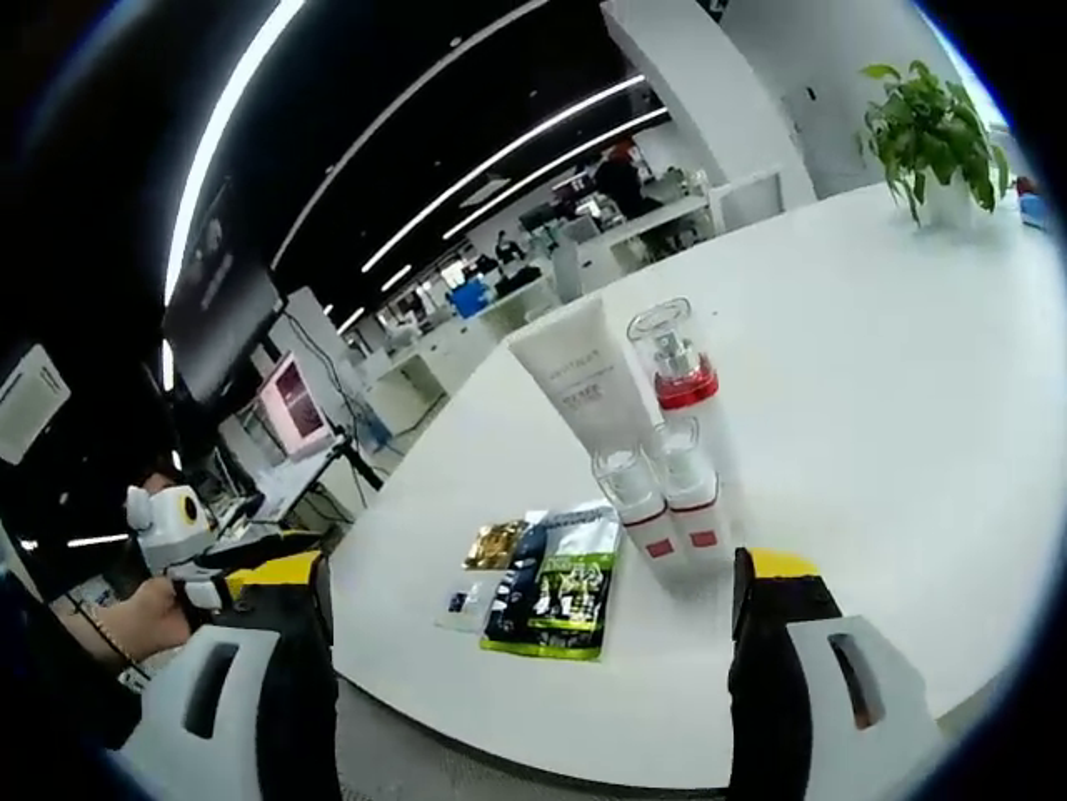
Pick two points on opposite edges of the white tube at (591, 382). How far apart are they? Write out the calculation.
Real size ≈ 5.2 cm
Endpoints: (549, 400), (628, 367)
Apparent size = sqrt((628 - 549)^2 + (400 - 367)^2) = 86 px
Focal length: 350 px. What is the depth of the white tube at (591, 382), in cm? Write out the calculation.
Distance from the camera = focal length * real size / apparent size = 350 * 5.2 / 86 = 21.2 cm
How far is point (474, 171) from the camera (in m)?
4.13
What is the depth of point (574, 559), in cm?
28.3
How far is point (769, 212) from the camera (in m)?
0.96
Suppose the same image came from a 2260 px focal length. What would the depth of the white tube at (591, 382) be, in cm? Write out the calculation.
Distance from the camera = focal length * real size / apparent size = 2260 * 5.2 / 86 = 136.7 cm
